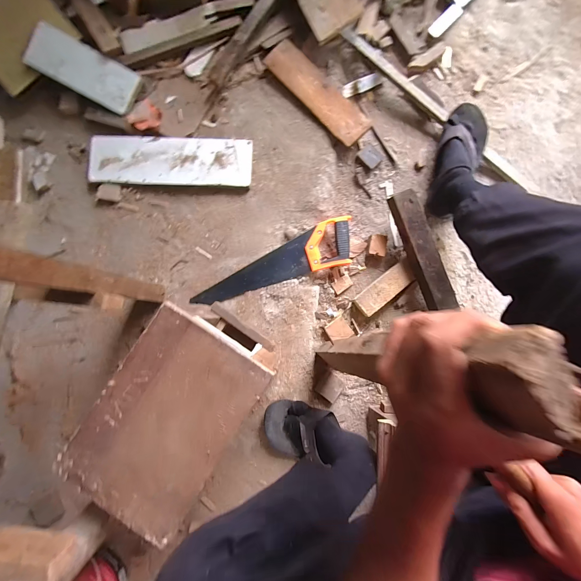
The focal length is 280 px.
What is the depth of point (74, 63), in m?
0.666
